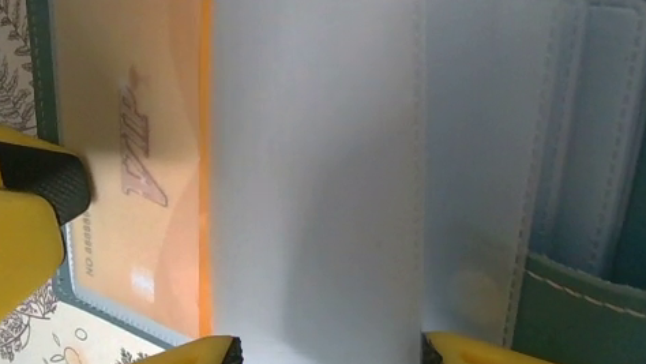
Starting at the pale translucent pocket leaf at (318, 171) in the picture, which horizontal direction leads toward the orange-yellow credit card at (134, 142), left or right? Left
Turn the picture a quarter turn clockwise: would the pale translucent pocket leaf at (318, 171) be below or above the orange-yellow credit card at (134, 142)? Below
